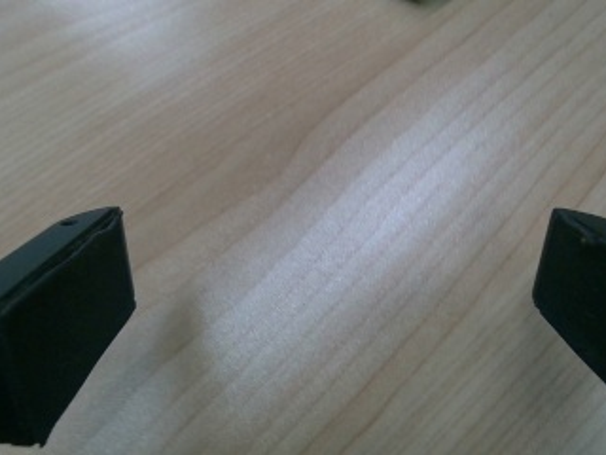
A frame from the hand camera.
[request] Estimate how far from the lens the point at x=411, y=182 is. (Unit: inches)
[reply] Relative to the camera, the point at x=411, y=182 sits at a depth of 4.9 inches.
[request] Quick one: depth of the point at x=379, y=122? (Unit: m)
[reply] The z-distance from the camera to the point at x=379, y=122 is 0.136 metres.
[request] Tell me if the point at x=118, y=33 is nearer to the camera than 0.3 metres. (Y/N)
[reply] Y
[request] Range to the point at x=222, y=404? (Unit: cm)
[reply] Measured from the camera, the point at x=222, y=404 is 10.2 centimetres away.
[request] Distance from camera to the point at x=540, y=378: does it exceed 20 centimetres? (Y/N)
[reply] N
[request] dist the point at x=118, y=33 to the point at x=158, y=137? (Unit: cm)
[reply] The 3D distance between the point at x=118, y=33 and the point at x=158, y=137 comes to 5.6 centimetres.
